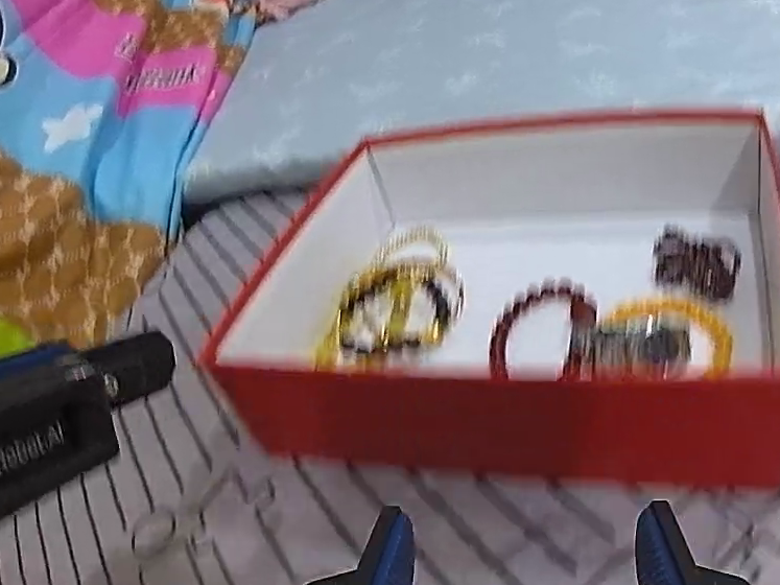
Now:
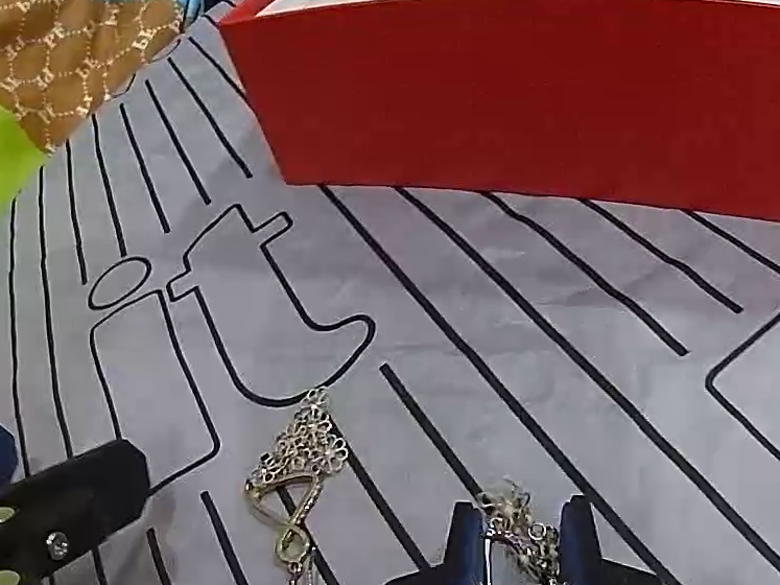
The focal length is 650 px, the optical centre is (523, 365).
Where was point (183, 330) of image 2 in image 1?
[207, 578]
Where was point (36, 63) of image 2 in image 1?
[43, 283]
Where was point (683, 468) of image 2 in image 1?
out of view
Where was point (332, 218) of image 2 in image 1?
[303, 491]
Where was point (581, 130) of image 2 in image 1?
[462, 444]
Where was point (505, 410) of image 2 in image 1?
out of view
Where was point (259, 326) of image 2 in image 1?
[260, 578]
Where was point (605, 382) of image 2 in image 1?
out of view
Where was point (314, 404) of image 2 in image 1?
out of view
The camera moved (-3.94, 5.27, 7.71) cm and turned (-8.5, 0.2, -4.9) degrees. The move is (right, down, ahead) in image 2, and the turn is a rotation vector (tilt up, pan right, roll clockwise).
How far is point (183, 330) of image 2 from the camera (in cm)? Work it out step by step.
Match in image 1: (207, 578)
Lens distortion: too large to triangulate
Depth: about 17.6 cm
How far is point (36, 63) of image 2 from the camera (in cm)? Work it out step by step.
Match in image 1: (43, 283)
Lens distortion: too large to triangulate
Depth: about 31.8 cm
